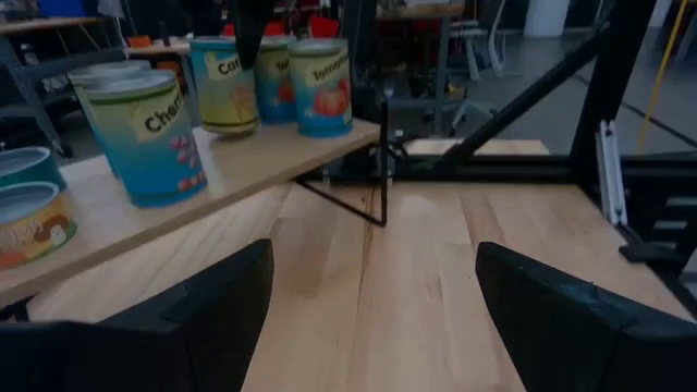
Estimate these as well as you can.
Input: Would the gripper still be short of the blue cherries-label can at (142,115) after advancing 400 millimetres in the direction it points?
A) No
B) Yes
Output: A
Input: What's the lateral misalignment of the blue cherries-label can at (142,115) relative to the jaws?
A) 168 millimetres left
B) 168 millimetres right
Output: A
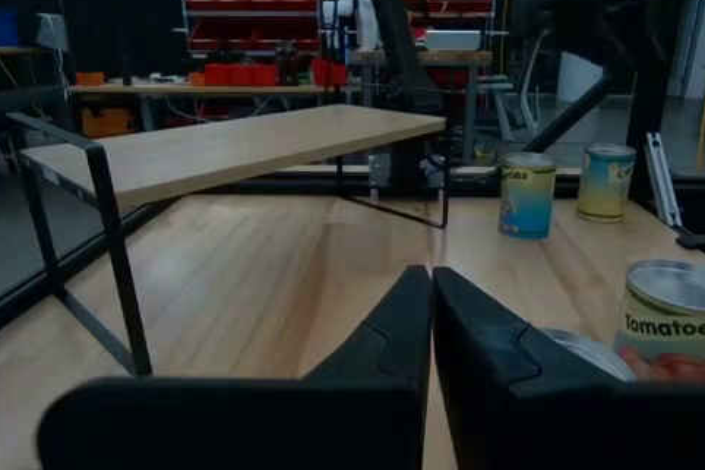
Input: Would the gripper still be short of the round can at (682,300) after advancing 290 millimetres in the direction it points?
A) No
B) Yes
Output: A
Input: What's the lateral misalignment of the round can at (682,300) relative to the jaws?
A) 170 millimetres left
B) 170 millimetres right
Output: B
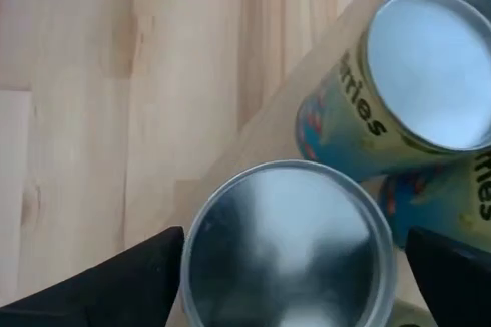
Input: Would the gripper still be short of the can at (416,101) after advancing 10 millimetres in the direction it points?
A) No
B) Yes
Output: B
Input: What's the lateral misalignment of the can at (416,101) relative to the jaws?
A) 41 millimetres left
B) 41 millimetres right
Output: B
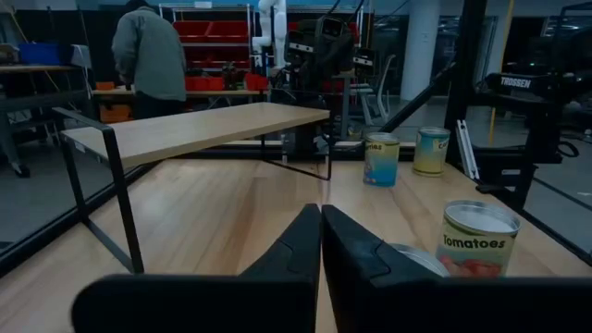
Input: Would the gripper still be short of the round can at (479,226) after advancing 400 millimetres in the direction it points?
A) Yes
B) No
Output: B
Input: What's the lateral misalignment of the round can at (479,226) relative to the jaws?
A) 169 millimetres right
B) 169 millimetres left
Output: A
